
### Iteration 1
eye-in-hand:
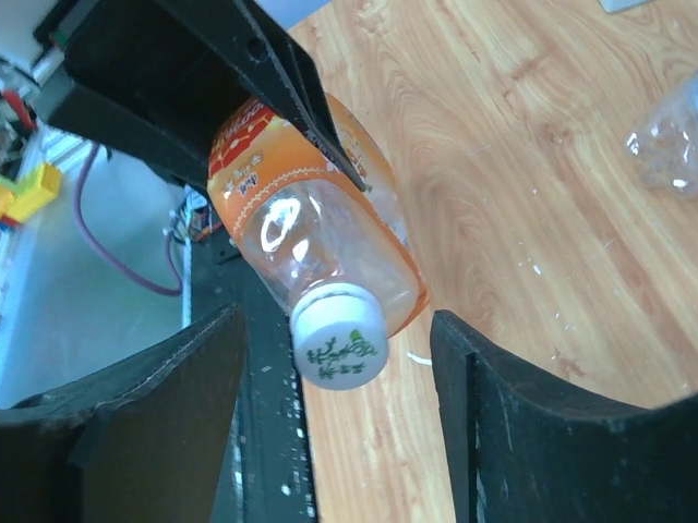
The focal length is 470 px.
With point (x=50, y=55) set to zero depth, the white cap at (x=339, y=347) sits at -2.6 centimeters.
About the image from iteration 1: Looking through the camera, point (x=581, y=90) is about 39.4 centimeters away.

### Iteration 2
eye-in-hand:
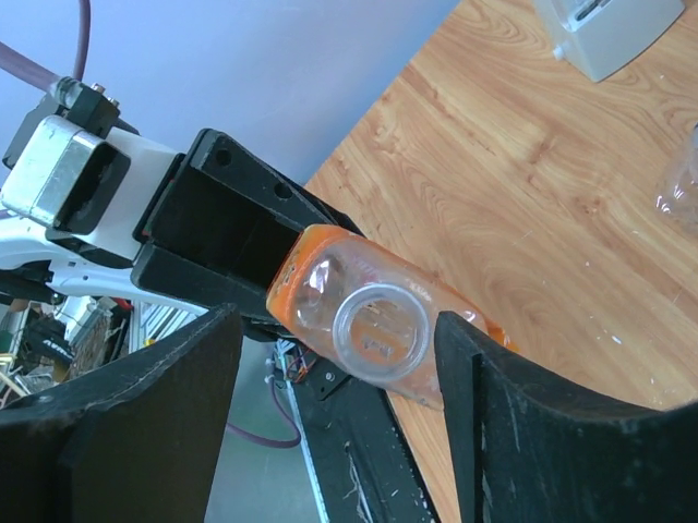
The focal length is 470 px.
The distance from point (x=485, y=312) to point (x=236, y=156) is 31.1 centimeters.
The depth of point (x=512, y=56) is 55.6 centimeters.

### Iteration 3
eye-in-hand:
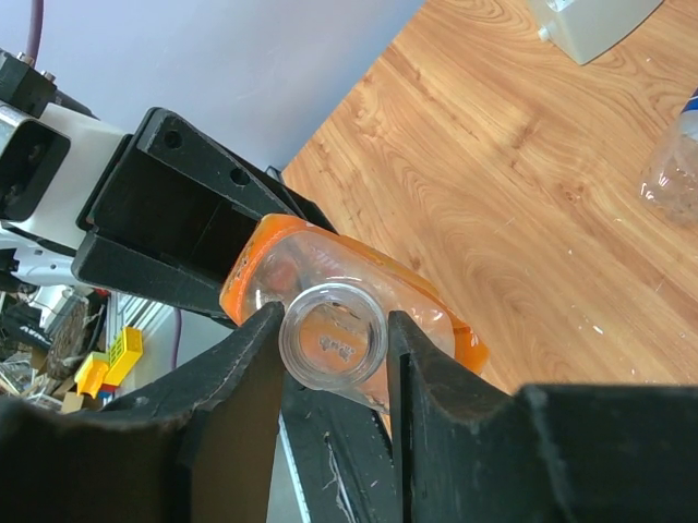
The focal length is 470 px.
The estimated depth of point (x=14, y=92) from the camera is 17.0 centimeters.
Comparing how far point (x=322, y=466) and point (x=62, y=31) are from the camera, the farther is point (x=62, y=31).
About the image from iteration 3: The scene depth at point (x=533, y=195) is 43.2 centimeters.

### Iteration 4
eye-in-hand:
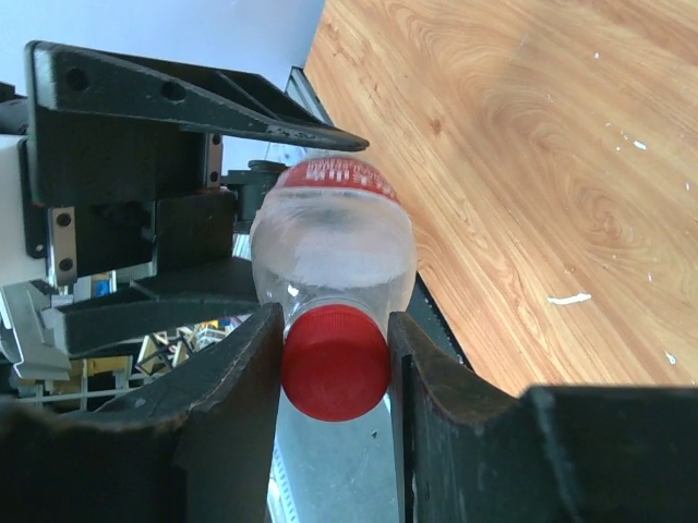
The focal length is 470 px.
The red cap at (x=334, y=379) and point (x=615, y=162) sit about 25.1 centimeters from each other.

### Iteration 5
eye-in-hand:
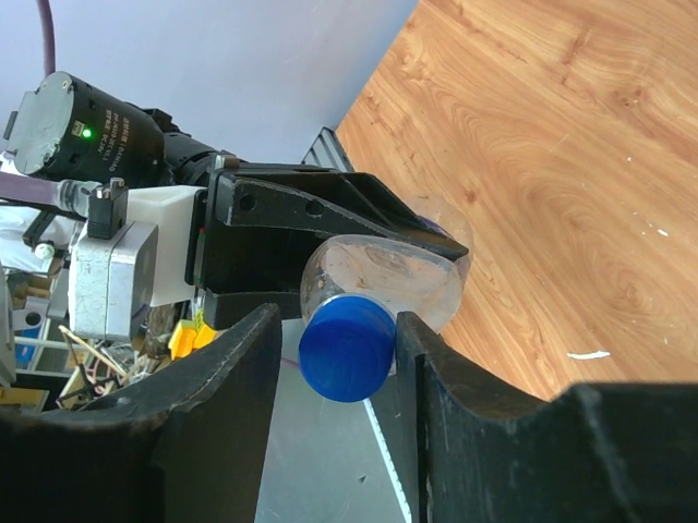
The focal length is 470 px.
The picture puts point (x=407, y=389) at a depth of 11.1 centimeters.
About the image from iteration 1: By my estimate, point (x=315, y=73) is 23.4 centimeters from the camera.
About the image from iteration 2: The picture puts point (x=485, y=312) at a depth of 45.1 centimeters.
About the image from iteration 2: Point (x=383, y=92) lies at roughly 75.8 centimeters from the camera.
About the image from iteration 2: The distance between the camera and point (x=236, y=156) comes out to 22.3 centimeters.
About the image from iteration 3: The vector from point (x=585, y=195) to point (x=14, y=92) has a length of 39.6 centimeters.
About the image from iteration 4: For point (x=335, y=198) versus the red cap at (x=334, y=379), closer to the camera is the red cap at (x=334, y=379).
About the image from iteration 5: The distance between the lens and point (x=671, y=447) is 3.2 centimeters.
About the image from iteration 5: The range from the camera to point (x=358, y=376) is 14.0 centimeters.
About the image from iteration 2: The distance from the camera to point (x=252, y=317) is 23.4 centimeters.
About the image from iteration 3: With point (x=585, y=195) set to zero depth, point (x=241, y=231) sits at -14.7 centimeters.
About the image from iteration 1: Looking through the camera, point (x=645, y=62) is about 37.6 centimeters away.
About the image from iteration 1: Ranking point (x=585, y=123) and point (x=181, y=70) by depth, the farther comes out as point (x=585, y=123).
